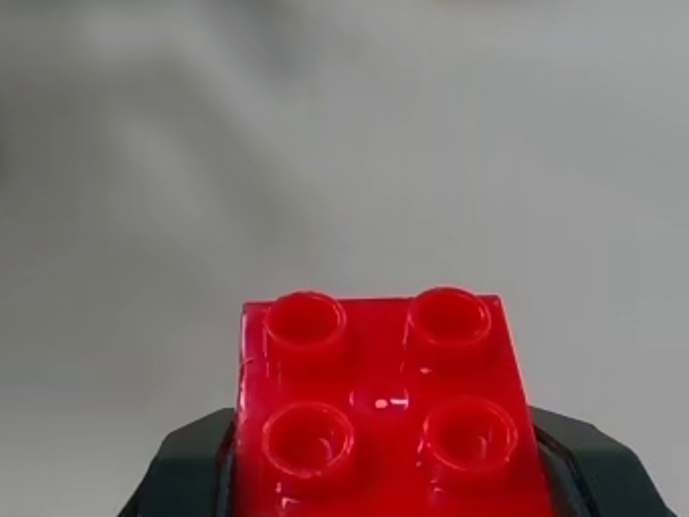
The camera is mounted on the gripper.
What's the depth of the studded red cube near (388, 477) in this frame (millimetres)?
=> 76 mm
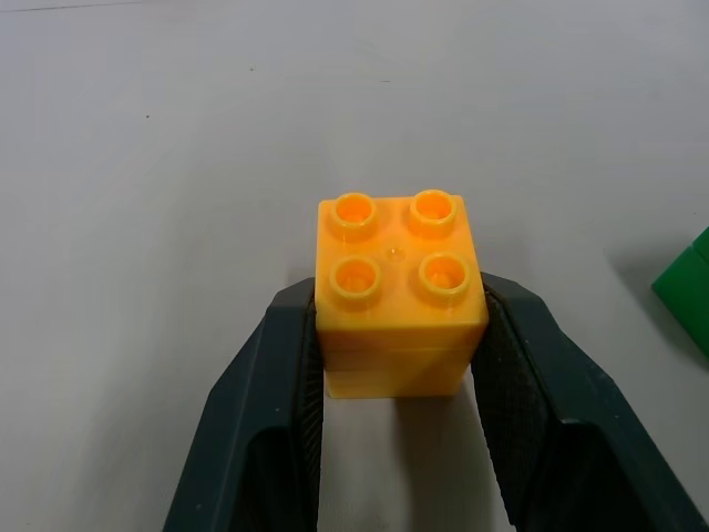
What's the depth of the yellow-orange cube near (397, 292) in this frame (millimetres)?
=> 81 mm
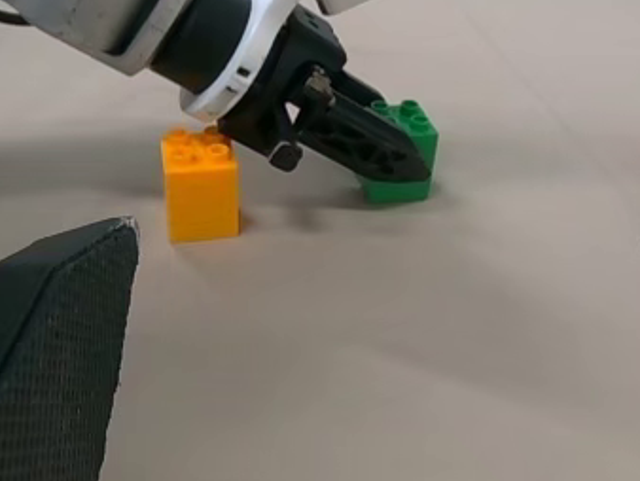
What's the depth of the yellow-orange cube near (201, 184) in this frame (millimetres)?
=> 316 mm
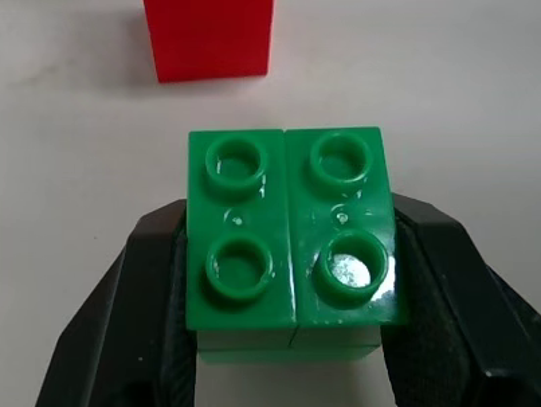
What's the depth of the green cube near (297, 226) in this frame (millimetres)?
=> 80 mm
